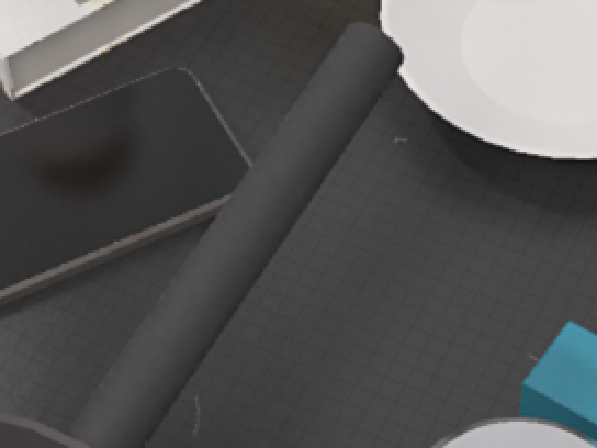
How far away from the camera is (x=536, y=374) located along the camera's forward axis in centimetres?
65.3

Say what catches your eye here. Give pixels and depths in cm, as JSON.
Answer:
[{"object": "plate", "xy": [569, 20], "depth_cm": 79.2}]

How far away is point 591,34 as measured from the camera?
31.00 inches

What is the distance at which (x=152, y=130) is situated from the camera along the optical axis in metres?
0.757

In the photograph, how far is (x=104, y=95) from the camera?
2.524 ft

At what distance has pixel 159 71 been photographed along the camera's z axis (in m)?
0.778
